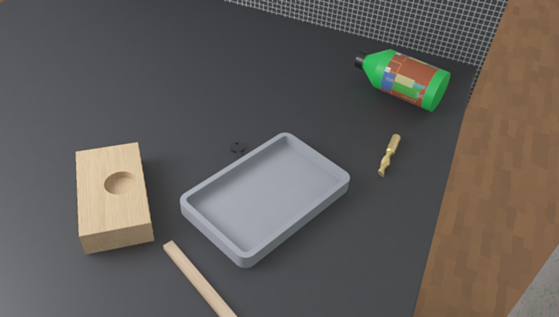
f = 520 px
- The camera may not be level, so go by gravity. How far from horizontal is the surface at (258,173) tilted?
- 0°.
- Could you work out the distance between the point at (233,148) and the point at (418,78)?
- 31.0 centimetres.
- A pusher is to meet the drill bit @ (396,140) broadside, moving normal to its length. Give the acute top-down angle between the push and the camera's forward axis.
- 66°.
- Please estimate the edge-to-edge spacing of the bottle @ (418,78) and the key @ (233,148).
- 24.9 centimetres.
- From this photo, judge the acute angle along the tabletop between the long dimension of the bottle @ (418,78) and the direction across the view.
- 35°.
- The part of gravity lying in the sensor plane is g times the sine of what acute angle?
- 46°.
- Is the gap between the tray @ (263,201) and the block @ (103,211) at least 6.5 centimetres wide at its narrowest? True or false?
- False.
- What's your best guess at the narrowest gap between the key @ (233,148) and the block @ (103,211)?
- 12.6 centimetres.
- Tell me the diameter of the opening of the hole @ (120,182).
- 4.0 centimetres.
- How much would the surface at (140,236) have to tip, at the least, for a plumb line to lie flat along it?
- 0°.
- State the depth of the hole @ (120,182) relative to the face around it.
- 1.2 centimetres.
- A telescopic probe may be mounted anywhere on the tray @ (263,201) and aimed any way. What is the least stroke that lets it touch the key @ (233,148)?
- 0.8 centimetres.
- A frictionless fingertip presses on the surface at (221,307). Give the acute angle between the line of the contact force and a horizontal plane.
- 90°.
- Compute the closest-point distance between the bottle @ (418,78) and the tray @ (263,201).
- 19.1 centimetres.
